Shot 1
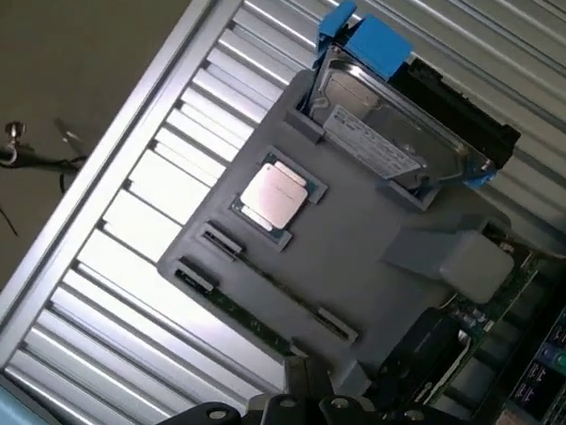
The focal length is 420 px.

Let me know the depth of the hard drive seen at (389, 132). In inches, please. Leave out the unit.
9.2
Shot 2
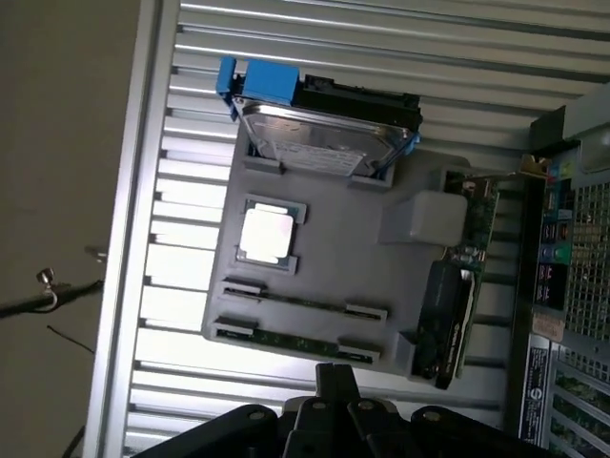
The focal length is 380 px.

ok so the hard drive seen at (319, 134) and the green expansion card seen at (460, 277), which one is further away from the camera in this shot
green expansion card
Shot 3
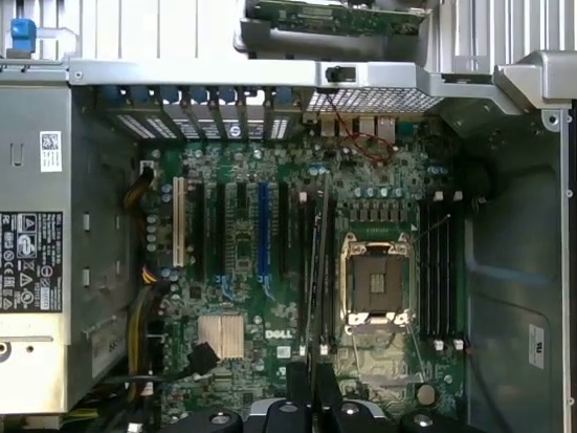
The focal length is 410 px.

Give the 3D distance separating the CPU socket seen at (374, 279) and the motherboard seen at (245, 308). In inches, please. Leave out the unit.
5.3
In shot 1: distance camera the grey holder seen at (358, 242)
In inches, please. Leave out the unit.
13.6
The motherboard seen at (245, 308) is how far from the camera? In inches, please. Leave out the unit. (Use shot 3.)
16.2
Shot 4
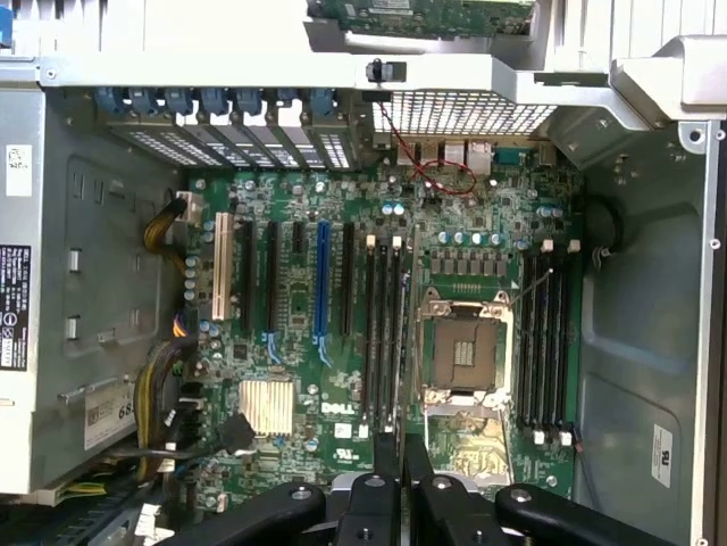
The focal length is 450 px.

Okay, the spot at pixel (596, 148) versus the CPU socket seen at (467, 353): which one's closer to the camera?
spot at pixel (596, 148)
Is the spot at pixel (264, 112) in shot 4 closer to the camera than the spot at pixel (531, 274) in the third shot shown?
yes
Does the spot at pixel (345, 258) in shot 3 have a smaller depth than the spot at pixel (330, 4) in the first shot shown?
no
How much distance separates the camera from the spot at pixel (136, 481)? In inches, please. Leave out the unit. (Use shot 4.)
12.0
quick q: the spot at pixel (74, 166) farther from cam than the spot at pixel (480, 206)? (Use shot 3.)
no
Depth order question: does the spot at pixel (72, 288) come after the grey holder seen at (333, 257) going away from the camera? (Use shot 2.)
yes
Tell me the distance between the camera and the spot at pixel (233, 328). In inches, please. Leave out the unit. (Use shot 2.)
12.5
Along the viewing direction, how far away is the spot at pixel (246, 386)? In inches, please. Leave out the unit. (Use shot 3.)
16.1
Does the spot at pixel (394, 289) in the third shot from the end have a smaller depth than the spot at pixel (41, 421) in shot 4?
no
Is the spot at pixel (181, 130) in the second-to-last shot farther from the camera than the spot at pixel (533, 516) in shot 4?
yes
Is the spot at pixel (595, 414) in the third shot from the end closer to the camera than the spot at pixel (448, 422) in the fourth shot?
yes
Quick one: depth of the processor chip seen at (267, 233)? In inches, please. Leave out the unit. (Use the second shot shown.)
13.0
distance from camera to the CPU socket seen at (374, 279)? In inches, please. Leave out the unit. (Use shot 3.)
16.6
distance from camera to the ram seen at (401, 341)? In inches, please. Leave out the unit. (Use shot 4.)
14.3
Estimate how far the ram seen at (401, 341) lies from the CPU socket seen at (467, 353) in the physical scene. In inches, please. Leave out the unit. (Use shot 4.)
2.1
